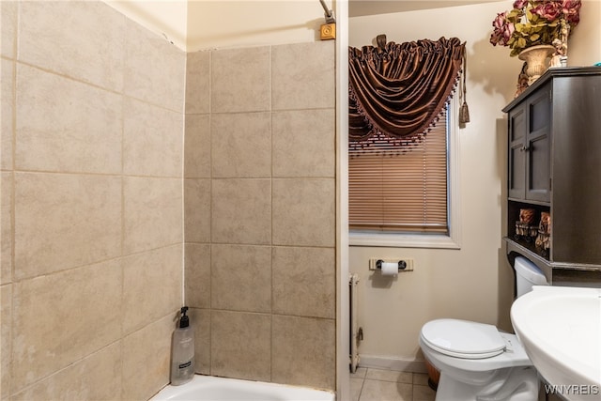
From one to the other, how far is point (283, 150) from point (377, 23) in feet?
5.46

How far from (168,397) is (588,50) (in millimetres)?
2393

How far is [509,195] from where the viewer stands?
2104mm

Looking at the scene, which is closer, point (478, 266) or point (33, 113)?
point (33, 113)

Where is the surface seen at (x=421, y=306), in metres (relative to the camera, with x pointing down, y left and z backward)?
(0.72, -0.82, -2.35)

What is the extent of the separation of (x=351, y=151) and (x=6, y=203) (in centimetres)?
207

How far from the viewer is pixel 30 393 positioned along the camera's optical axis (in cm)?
77

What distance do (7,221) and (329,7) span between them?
1.11 meters

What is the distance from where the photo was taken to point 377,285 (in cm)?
241

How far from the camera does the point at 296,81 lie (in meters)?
1.21

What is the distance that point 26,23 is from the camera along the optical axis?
76 centimetres

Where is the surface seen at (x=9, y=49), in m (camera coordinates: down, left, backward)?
(-0.32, 0.61, -0.73)

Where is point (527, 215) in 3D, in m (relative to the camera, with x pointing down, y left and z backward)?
(0.09, -1.28, -1.95)

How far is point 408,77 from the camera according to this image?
2211mm

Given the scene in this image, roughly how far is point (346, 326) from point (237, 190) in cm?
66

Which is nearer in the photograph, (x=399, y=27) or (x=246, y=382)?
(x=246, y=382)

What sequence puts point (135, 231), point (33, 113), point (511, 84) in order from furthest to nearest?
point (511, 84), point (135, 231), point (33, 113)

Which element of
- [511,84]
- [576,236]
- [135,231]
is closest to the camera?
[135,231]

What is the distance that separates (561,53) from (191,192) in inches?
75.5

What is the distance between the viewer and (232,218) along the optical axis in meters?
1.26

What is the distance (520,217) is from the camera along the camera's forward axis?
202 centimetres

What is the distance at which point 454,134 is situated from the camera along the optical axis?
2277mm

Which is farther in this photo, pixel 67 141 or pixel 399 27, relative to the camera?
pixel 399 27
